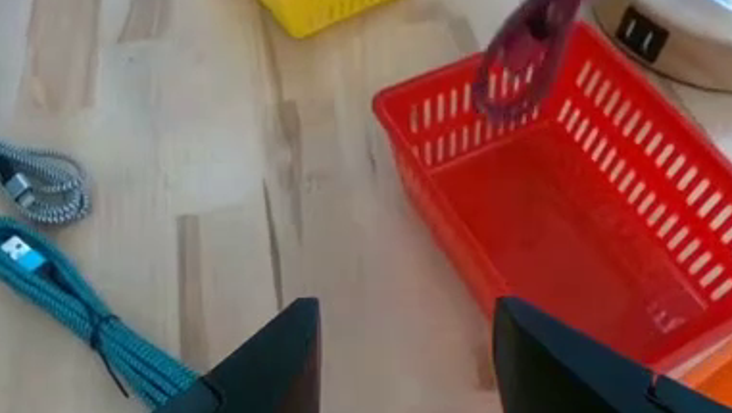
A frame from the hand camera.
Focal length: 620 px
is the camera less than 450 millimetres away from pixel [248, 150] Yes
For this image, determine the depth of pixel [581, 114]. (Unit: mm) 306 millimetres
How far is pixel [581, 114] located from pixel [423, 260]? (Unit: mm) 106 millimetres
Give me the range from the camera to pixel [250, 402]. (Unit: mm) 69 millimetres
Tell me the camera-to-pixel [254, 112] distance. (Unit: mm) 339 millimetres
